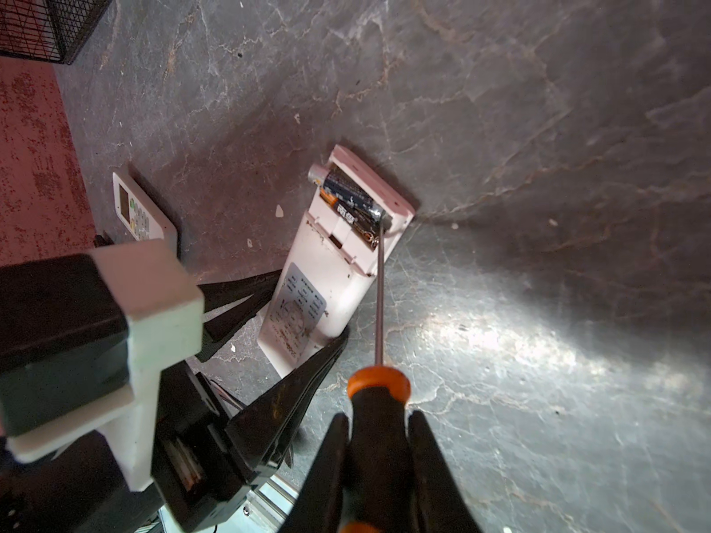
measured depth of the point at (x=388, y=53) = 13.4 cm
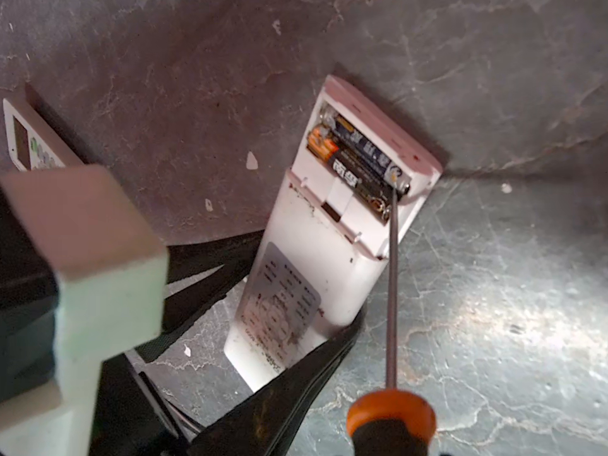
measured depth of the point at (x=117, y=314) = 9.1 cm
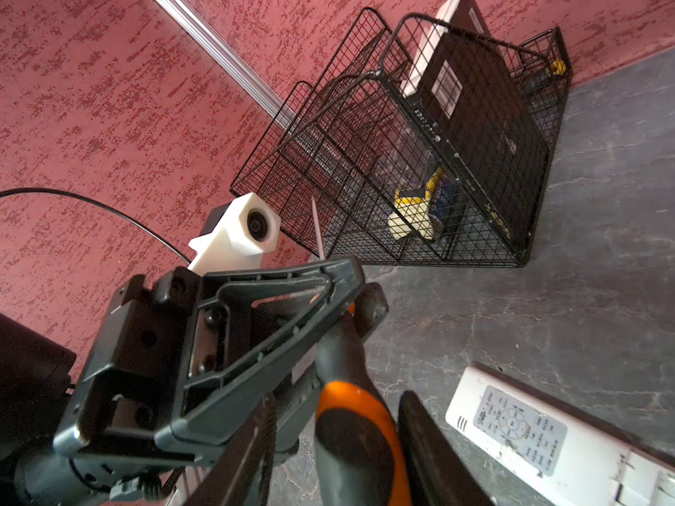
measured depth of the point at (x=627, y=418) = 20.3 cm
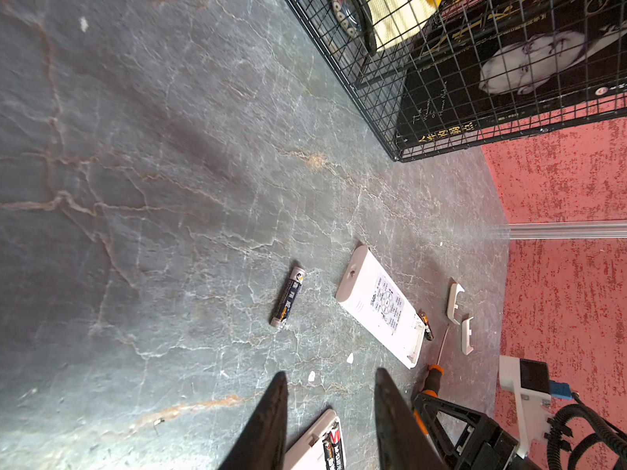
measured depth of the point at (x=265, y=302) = 18.4 cm
